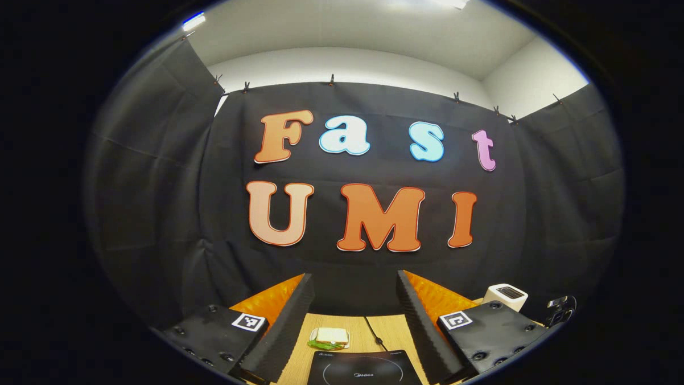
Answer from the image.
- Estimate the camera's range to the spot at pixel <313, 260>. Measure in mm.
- 684 mm
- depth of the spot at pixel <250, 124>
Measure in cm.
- 80.1 cm
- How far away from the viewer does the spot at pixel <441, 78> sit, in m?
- 1.662 m
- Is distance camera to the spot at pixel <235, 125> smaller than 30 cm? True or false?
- False
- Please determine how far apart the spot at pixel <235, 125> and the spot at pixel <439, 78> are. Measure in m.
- 2.374 m
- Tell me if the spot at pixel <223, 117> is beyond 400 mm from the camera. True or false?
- True
